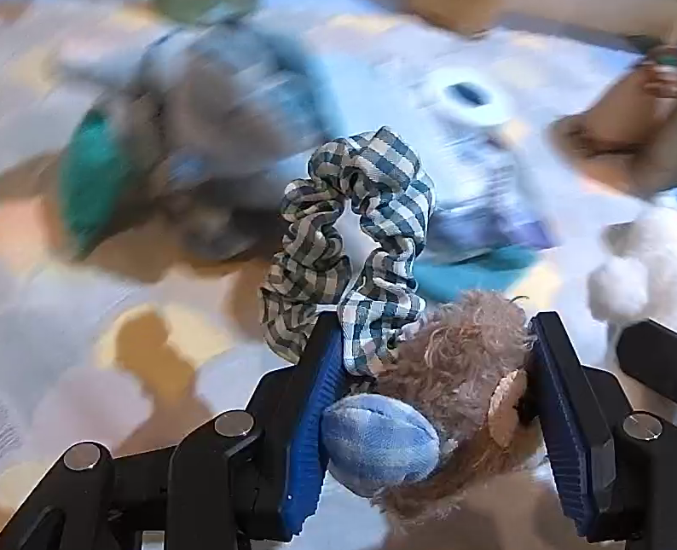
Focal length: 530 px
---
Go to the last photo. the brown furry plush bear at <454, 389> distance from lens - 10 cm.
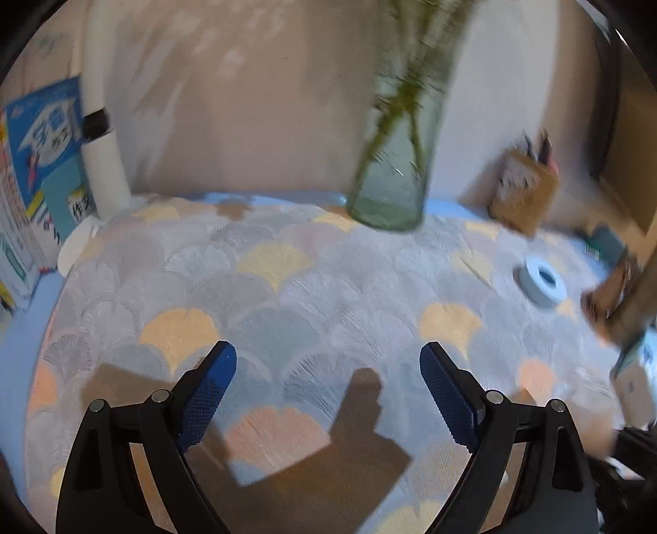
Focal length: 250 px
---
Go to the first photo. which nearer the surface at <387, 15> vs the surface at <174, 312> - The surface at <174, 312>.
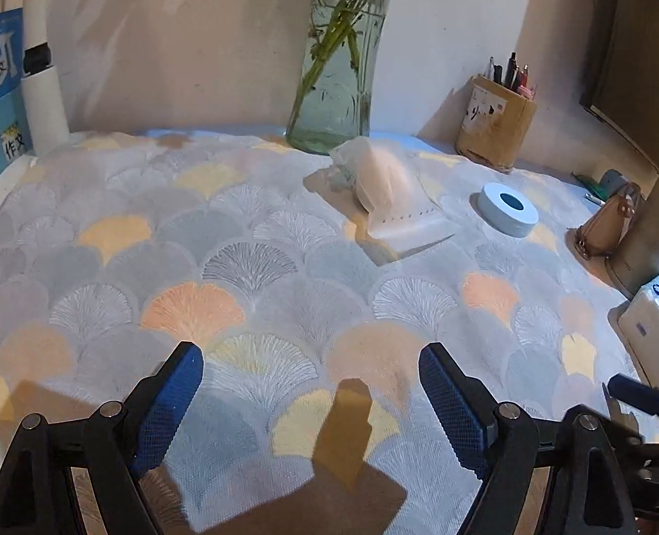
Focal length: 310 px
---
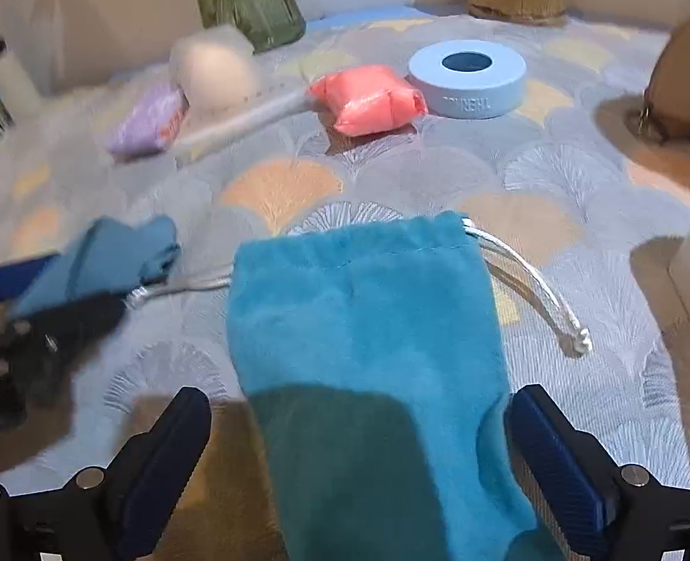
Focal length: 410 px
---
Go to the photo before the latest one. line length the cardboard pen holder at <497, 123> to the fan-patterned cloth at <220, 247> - 36 cm.
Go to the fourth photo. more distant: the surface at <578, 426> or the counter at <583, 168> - The counter at <583, 168>.
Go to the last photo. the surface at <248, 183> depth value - 19 cm.
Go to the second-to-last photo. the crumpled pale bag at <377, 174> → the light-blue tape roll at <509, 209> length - 15 cm.
